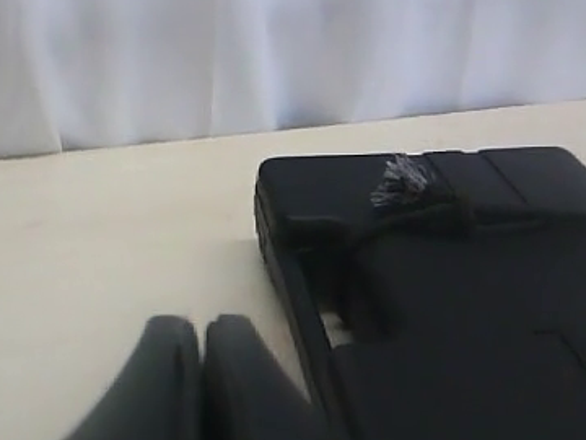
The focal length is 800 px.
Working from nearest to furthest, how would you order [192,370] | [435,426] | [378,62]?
[192,370] → [435,426] → [378,62]

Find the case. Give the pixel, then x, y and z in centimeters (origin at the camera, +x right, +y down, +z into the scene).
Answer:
(505, 333), at (9.8, 5.3, 39.1)

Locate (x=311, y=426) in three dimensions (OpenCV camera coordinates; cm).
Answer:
(0.2, 2.2, 8.6)

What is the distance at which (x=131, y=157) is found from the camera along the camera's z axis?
2.214ft

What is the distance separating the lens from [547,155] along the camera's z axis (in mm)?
549

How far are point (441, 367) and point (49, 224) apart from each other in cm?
32.1

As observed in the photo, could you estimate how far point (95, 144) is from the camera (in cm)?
68.3

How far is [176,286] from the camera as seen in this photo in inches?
19.94

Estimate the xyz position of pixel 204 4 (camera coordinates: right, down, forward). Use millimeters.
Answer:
(-73, -179, 655)

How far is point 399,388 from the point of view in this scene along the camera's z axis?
1.153 feet

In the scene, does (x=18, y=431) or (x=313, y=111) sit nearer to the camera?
(x=18, y=431)

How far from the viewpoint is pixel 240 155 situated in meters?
0.69

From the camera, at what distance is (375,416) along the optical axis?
336mm

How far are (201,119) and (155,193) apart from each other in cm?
11.5

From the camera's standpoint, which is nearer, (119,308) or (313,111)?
(119,308)

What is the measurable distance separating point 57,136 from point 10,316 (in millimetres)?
236

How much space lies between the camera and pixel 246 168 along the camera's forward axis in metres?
0.67

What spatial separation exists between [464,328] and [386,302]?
40 mm
